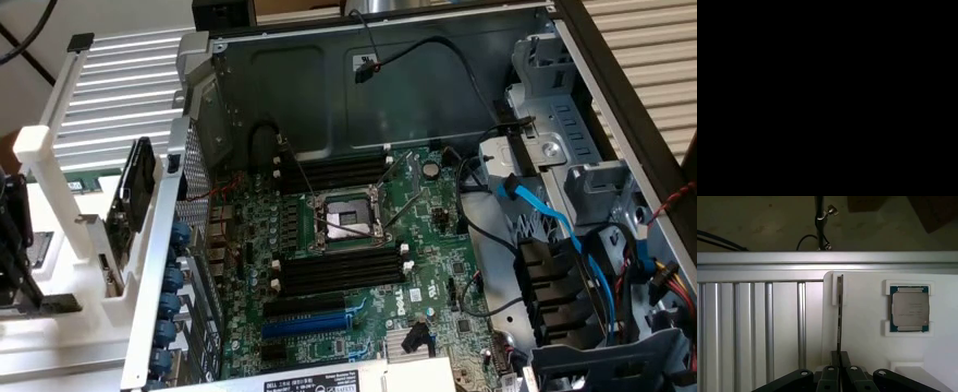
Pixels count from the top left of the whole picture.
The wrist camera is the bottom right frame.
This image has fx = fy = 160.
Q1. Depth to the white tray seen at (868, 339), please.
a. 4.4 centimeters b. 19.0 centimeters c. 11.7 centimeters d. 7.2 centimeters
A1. b. 19.0 centimeters

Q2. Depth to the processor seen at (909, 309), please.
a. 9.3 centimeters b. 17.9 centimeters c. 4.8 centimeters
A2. b. 17.9 centimeters

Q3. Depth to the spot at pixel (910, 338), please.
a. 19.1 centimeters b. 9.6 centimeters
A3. a. 19.1 centimeters

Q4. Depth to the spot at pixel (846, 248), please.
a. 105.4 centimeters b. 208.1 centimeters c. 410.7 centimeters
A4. a. 105.4 centimeters

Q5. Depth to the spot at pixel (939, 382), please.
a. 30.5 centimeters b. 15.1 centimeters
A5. b. 15.1 centimeters

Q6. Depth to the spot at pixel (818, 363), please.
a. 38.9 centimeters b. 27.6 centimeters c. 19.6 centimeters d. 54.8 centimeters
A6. c. 19.6 centimeters

